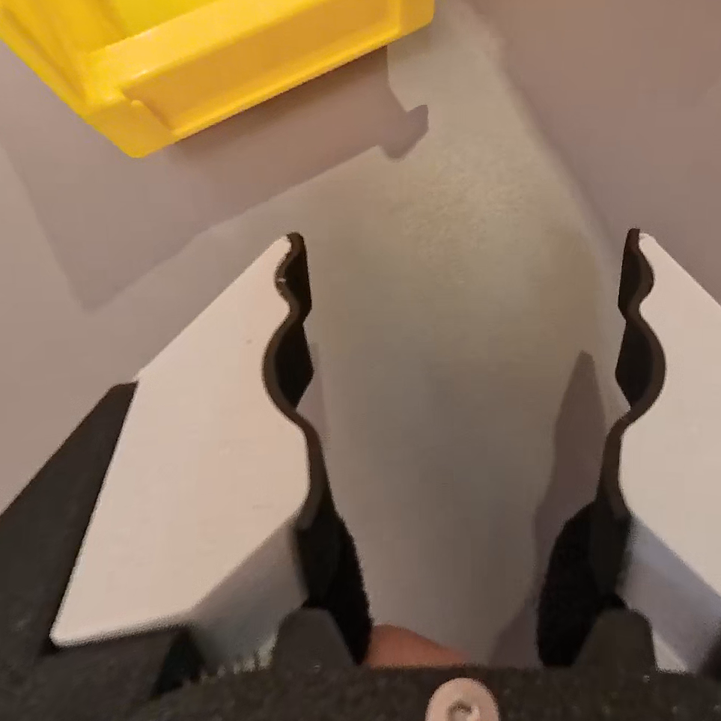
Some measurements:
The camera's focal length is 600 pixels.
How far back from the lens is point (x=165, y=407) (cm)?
9.4 cm.

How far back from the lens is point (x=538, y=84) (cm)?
19.3 cm.

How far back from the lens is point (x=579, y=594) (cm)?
16.7 cm.

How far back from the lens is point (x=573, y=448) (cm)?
17.4 cm.

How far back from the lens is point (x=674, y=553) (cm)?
6.4 cm.

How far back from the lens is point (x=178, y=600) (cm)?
6.9 cm.

